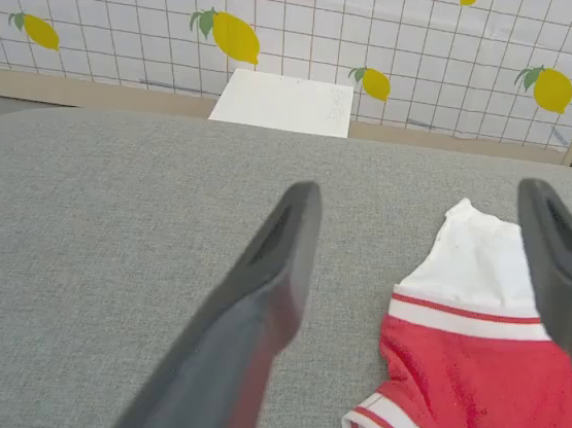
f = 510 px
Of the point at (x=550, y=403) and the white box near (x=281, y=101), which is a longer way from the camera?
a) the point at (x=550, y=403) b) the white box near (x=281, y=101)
b) the white box near (x=281, y=101)
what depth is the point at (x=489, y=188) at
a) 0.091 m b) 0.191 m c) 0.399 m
c) 0.399 m
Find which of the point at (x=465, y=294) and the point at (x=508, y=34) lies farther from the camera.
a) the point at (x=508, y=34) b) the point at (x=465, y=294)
a) the point at (x=508, y=34)
